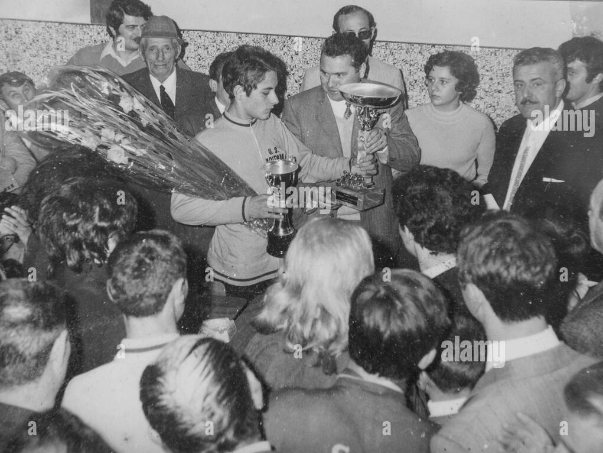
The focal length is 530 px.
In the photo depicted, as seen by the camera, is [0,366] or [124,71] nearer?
[0,366]

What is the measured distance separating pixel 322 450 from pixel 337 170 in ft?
4.27

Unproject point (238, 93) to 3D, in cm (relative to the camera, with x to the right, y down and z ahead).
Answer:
(-25, -52, 208)

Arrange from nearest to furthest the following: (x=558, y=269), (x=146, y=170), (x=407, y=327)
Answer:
(x=407, y=327), (x=558, y=269), (x=146, y=170)

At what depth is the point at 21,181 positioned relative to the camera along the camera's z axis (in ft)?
6.81

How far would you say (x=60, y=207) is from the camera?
1.56 metres

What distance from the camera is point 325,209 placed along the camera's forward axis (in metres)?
2.25

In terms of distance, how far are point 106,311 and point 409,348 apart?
864mm

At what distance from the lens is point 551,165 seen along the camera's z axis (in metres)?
2.23

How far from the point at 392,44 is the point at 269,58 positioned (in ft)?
2.10

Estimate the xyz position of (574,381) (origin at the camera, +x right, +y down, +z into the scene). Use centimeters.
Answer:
(68, 39, 134)

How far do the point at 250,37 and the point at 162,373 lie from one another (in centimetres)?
168

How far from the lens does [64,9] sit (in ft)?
7.48

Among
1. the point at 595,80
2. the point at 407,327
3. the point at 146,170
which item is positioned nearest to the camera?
the point at 407,327

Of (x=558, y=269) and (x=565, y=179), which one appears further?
(x=565, y=179)

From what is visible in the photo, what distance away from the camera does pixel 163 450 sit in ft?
4.61

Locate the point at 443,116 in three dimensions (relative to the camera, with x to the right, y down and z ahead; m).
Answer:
(0.68, -0.53, 2.55)

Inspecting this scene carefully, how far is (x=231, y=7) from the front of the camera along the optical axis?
240 centimetres

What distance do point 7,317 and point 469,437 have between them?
3.99 feet

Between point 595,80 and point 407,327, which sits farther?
point 595,80

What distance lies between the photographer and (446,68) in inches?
94.5

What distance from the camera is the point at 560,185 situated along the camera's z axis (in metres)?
2.12

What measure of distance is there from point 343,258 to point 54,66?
5.05 feet
